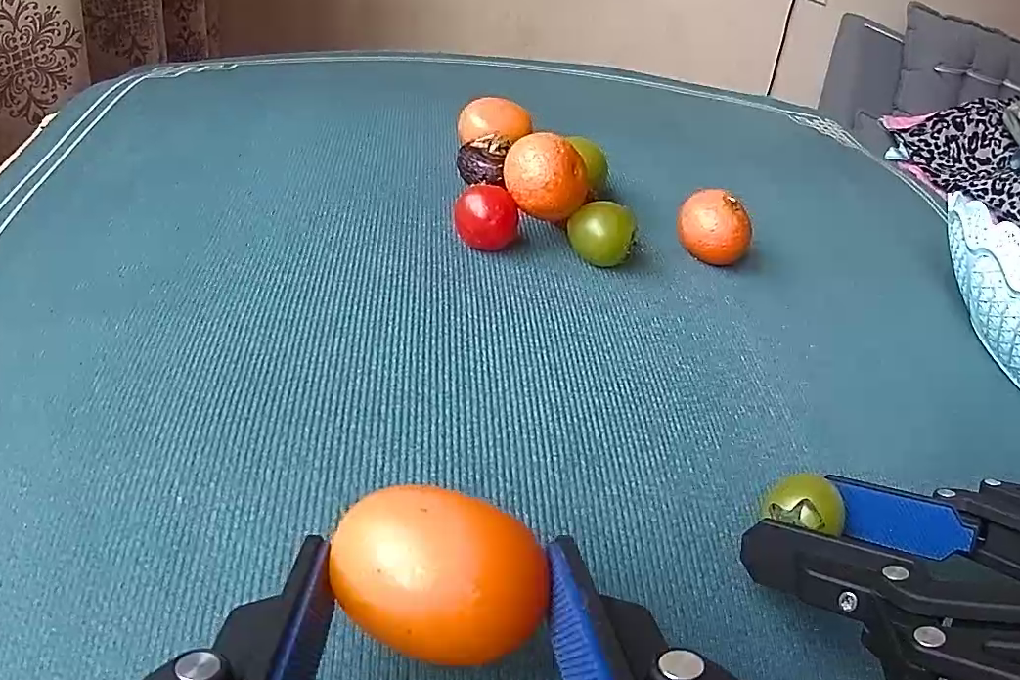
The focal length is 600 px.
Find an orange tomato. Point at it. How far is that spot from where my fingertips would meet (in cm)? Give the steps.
Where the fingertips would meet: pixel (433, 561), depth ≈ 13.1 cm
Orange tomato: pixel (438, 573), depth ≈ 10.2 cm
Forward = object depth − fingertip depth = 10.2 − 13.1 = -2.9 cm
Right of the fingertips ≈ 0.1 cm
Down from the fingertips ≈ -0.5 cm
Distance = √(forward² + right² + down²) = √((-2.9)² + 0.1² + (-0.5)²) = 2.9 cm
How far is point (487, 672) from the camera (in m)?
0.135
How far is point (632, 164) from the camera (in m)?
0.345
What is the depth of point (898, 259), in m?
0.309
